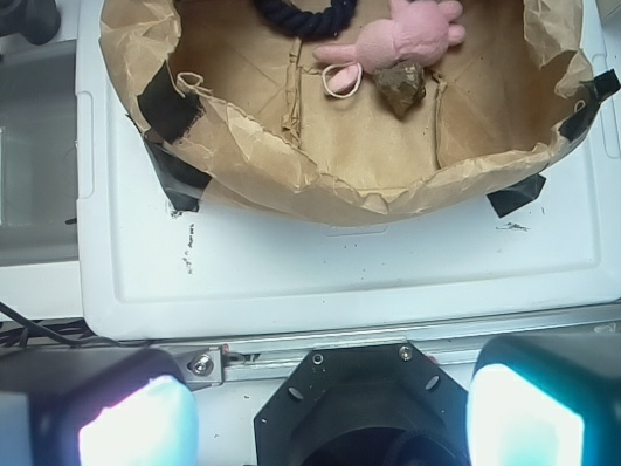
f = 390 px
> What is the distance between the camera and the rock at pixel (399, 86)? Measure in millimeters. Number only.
257
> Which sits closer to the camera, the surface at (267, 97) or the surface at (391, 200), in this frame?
surface at (391, 200)
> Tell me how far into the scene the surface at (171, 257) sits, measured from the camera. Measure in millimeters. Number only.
287
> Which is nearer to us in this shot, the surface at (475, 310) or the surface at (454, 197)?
surface at (454, 197)
